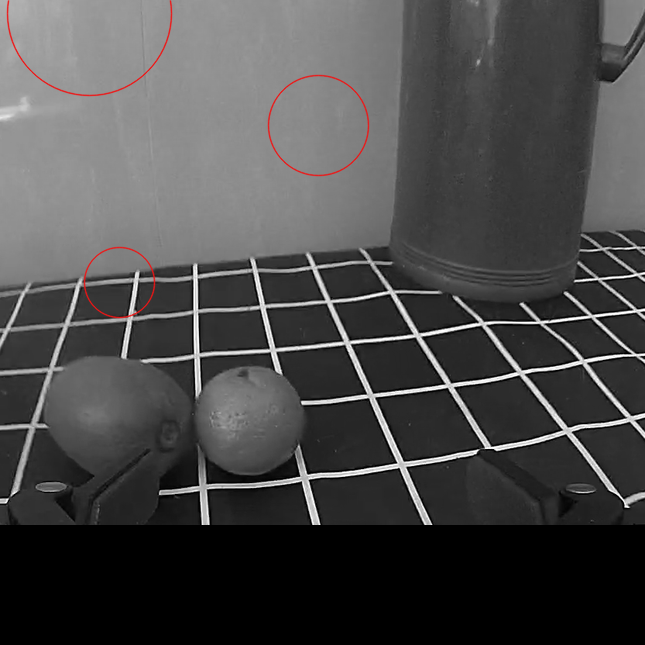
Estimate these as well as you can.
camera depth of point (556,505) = 9.7cm.
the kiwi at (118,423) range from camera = 18.4cm.
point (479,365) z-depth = 28.1cm.
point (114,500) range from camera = 10.5cm.
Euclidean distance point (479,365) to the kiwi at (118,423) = 17.8cm.
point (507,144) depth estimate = 31.9cm.
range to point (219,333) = 30.9cm.
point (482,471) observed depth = 12.5cm.
